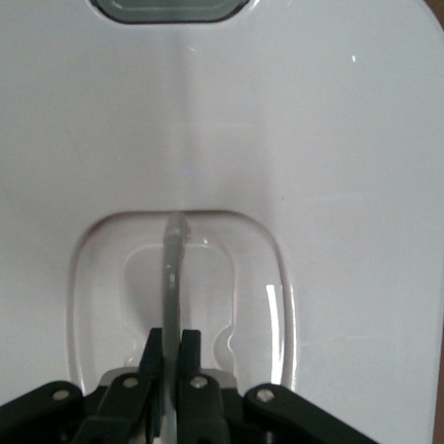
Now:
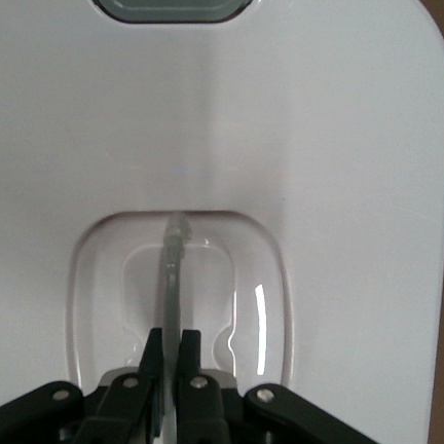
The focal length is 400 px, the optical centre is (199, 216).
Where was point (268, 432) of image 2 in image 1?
on the gripper
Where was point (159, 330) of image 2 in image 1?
on the gripper
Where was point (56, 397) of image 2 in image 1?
on the gripper
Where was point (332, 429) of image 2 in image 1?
on the gripper
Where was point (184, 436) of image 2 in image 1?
on the gripper
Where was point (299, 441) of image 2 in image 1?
on the gripper
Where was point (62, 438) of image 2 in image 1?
on the gripper
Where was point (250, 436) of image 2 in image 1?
on the gripper
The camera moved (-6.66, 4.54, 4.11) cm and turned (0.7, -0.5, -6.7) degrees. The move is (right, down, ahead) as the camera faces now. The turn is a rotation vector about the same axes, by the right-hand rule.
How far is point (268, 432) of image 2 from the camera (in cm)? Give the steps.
In image 1: it moves with the camera, so can't triangulate
Depth ~ 10.3 cm
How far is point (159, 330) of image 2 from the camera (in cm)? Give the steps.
In image 1: it moves with the camera, so can't triangulate
Depth ~ 16.0 cm
